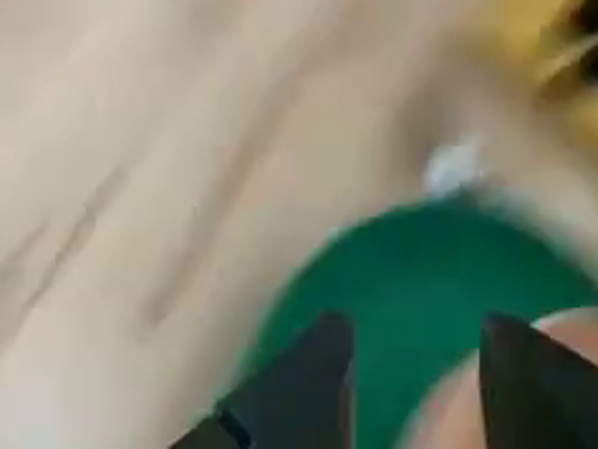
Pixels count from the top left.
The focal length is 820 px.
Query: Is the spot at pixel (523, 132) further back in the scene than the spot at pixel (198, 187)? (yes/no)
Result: yes
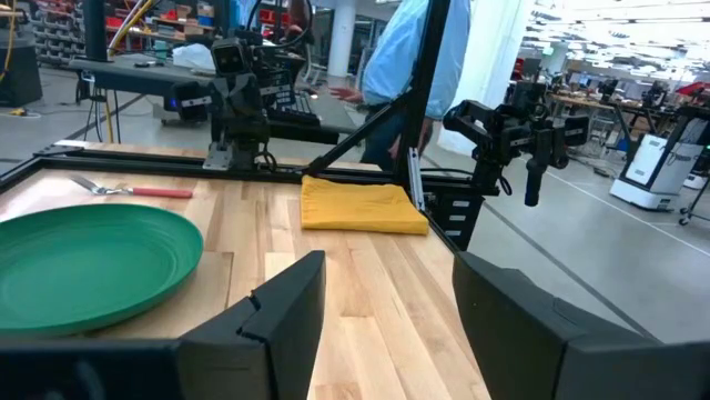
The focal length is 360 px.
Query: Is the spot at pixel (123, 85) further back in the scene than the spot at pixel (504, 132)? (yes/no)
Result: yes
